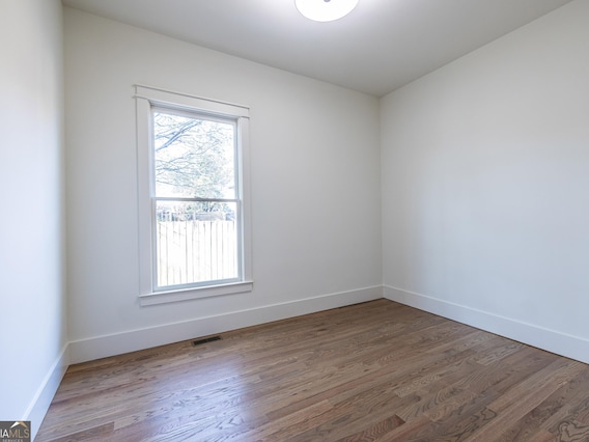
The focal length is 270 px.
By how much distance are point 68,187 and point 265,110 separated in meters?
1.98

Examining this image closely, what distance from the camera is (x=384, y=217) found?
392 cm

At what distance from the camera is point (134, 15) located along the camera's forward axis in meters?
2.30

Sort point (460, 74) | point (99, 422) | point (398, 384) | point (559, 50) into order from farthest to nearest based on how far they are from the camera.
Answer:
point (460, 74) → point (559, 50) → point (398, 384) → point (99, 422)

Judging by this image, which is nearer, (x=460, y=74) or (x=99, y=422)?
(x=99, y=422)

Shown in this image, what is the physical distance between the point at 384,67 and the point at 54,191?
3392 millimetres

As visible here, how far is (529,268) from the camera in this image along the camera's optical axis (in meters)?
2.46

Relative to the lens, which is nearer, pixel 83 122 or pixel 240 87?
pixel 83 122

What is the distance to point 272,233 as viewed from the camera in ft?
10.2

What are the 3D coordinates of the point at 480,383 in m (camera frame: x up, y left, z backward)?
(-1.12, -1.29, -1.87)

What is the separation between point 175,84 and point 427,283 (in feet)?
11.6

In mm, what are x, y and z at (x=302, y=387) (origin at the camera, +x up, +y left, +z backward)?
(-1140, -54, -1862)

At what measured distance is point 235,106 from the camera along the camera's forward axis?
2.88 m

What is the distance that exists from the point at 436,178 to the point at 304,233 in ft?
5.59

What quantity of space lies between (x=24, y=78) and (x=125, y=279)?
5.21 ft

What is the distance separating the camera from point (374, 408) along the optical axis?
1.64m

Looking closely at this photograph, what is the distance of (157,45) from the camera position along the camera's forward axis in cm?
254

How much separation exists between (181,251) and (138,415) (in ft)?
4.55

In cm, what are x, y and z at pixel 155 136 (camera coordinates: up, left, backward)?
(80, 132, -258)

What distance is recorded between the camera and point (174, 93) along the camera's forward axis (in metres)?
2.58

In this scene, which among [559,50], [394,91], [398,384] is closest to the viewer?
[398,384]

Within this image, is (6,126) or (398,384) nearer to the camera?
(6,126)

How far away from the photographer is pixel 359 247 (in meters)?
3.74
